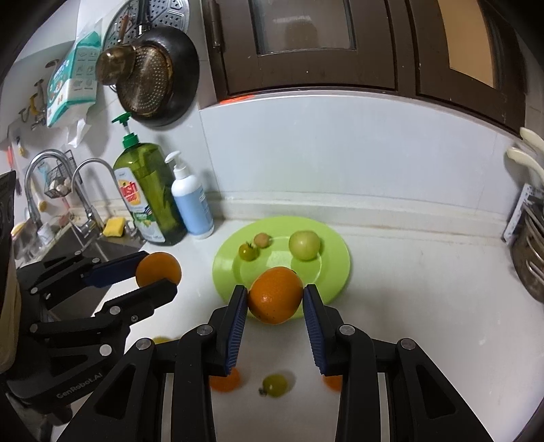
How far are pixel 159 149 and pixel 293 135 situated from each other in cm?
25.7

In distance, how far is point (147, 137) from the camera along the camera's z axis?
38.4 cm

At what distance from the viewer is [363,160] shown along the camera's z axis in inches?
12.81

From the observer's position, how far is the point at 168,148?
1.296 feet

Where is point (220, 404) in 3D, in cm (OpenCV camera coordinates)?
(-6.4, 19.8, 17.9)

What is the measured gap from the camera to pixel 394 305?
0.829 feet

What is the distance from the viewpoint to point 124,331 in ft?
0.268

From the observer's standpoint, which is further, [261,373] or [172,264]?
[261,373]

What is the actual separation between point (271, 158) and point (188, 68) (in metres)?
0.233

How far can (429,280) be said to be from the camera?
0.270m

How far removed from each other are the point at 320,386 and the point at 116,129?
0.671 metres

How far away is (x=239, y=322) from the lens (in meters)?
0.091

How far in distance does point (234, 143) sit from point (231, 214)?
0.522 feet

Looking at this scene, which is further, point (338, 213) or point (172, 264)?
point (338, 213)

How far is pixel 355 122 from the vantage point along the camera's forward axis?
28.6 cm

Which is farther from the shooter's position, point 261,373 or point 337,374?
point 261,373

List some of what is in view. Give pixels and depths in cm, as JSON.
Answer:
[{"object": "white countertop", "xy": [425, 289], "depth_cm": 25.9}, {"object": "green dish-soap bottle", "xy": [150, 194], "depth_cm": 33.8}, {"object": "lime-green plate", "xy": [337, 269], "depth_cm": 30.1}, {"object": "small green fruit", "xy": [274, 385], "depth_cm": 17.8}, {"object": "white-and-blue pump bottle", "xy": [192, 201], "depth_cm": 36.3}]

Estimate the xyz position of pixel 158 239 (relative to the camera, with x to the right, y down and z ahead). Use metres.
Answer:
(-0.247, 0.011, 0.401)
